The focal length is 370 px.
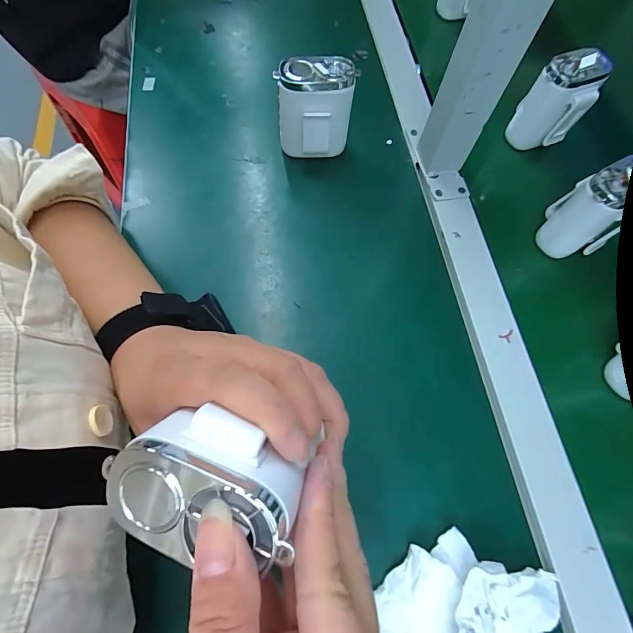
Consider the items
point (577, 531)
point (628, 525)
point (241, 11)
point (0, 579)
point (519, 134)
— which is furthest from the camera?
point (241, 11)

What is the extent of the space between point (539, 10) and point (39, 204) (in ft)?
1.192

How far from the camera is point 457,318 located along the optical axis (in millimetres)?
322

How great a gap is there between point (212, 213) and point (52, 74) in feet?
2.059

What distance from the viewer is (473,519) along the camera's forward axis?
0.889 ft

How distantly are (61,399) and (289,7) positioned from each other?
0.565 metres

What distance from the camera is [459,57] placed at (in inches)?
11.74

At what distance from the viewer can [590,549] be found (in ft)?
0.846

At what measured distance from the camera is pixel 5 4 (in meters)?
0.575

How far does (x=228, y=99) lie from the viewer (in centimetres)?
43.1

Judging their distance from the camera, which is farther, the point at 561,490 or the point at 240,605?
the point at 561,490

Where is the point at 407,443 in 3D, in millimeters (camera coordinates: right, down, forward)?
(76, 105, 304)

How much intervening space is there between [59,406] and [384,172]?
0.354 m

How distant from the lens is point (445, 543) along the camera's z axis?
0.816 ft

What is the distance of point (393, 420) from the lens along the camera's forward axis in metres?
0.311

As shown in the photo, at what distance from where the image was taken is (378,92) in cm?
43.2

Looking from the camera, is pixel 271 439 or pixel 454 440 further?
pixel 454 440

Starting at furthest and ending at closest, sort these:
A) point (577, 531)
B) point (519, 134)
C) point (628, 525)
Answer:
point (519, 134) → point (628, 525) → point (577, 531)

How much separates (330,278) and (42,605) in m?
0.268

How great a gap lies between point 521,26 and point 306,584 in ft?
1.145

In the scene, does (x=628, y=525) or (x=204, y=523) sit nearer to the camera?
(x=204, y=523)

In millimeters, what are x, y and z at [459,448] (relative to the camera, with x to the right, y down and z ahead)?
(114, 106, 294)

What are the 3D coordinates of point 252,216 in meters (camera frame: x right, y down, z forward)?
(-0.061, -0.097, 0.354)
